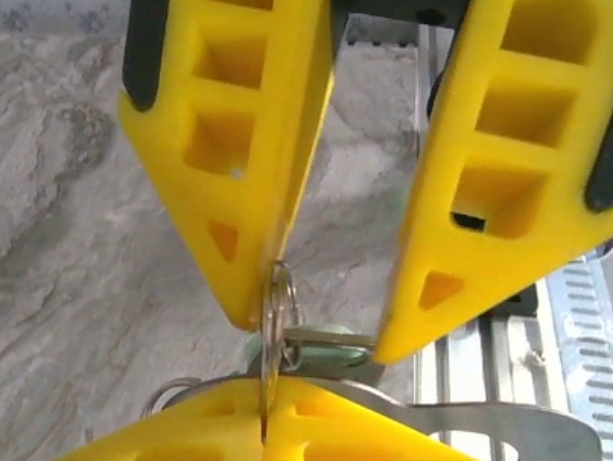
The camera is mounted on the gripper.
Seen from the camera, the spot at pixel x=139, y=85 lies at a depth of 85 millimeters.
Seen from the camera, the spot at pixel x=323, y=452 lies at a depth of 73 millimeters.
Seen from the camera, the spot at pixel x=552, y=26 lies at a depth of 83 millimeters.
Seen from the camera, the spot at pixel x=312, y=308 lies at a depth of 432 millimeters.
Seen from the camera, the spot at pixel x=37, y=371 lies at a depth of 398 millimeters.
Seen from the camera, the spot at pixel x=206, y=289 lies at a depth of 443 millimeters.
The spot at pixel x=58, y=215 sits 493 millimeters from the camera.
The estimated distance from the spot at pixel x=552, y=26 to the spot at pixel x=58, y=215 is 478 millimeters.
